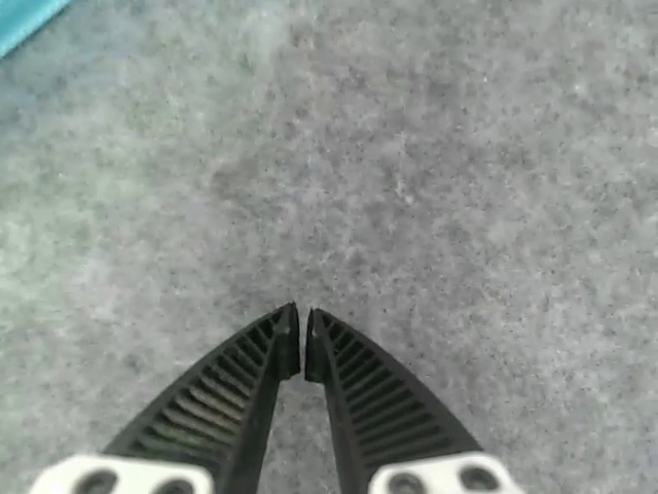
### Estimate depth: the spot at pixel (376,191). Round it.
6 inches

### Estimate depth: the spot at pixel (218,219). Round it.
5 inches

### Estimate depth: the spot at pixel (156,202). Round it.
5 inches

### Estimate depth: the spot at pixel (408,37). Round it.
6 inches

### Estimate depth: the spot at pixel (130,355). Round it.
5 inches

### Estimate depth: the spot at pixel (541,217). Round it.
6 inches

